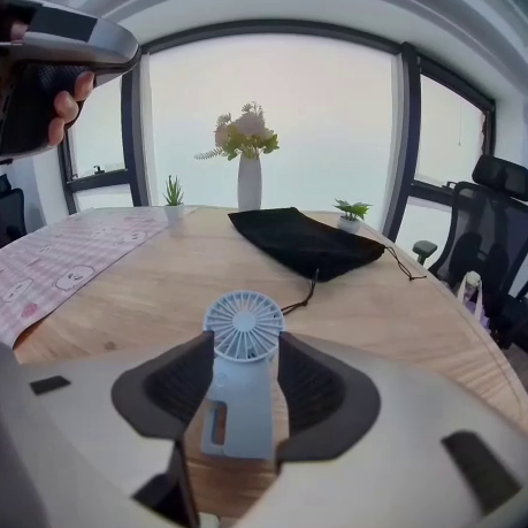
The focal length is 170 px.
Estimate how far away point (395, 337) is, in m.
0.155
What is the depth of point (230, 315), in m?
0.148
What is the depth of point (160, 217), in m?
0.570
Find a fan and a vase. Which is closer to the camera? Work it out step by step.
Fan: at (246, 321), depth ≈ 14.4 cm
Vase: at (249, 169), depth ≈ 47.3 cm
Compare the depths: 14.4 < 47.3
Answer: fan
